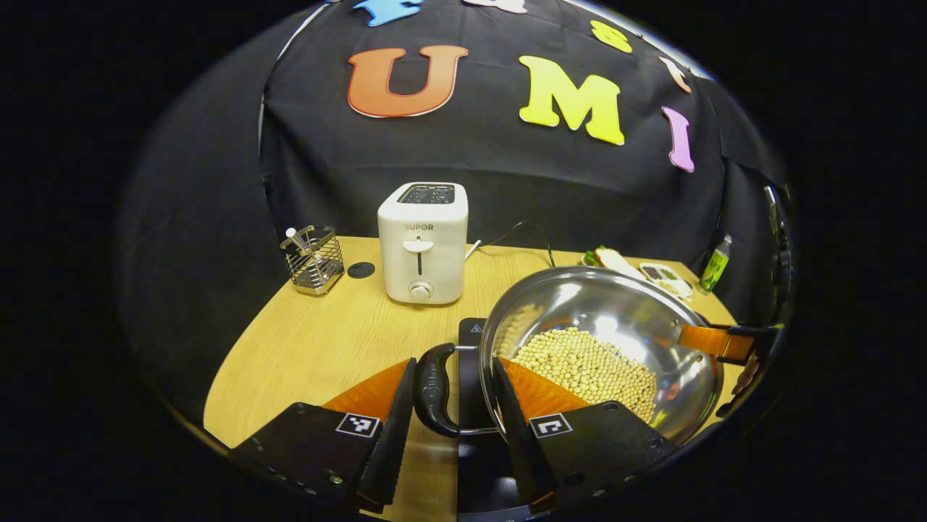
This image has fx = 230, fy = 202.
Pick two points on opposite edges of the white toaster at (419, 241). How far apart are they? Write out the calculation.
Actual size ≈ 11.4 cm
Edge pixels: (380, 240), (465, 244)
Size in the image = sqrt((465 - 380)^2 + (244 - 240)^2) = 85 px
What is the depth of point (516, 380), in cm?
11.2
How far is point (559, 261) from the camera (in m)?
0.513
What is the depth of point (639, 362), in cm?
18.2
